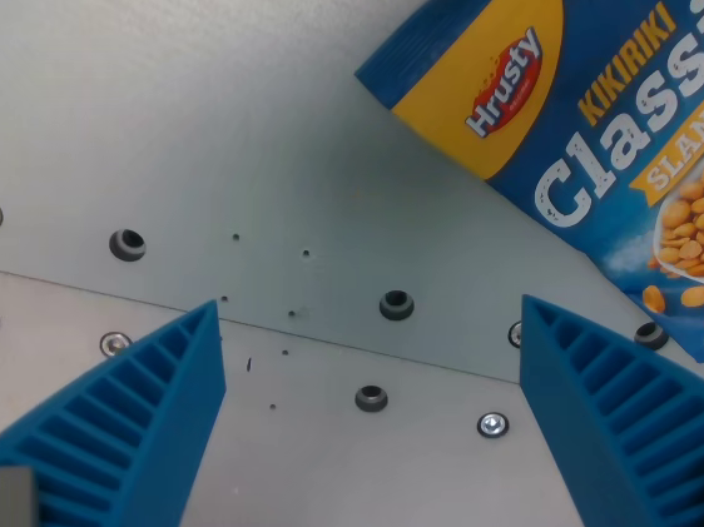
Give me the depth of the grey metal table seen at x=184, y=105. Answer in cm. Roughly is fine. Just the number.
35

Please compute the straight-line distance between the point at x=381, y=187 and the grey metal table seen at x=184, y=105. Answer in cm. Roughly is fine. Just the number.
10

Range to the point at x=33, y=187, in cm? Roughly is fine. Just the number.
37

How far away does the point at x=381, y=187 sit from the point where this was shot, in cm? Roughly is fine. Just the number.
37

Looking at this photo, is the point at x=312, y=409 or the point at x=684, y=178 farther from where the picture was taken?
point at x=312, y=409

